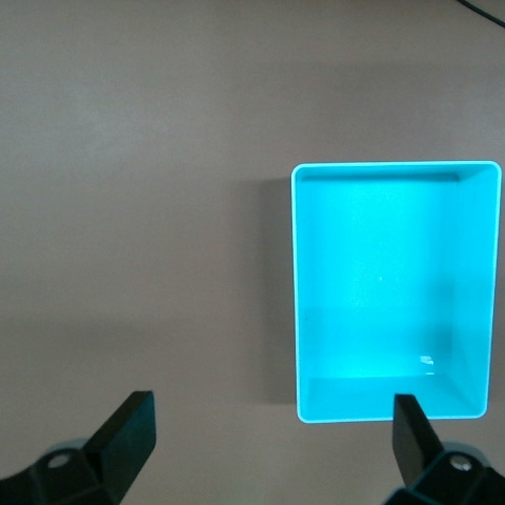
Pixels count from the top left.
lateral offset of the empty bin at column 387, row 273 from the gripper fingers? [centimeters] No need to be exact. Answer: right by 13
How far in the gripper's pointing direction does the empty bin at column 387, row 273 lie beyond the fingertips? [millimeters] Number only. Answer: 399
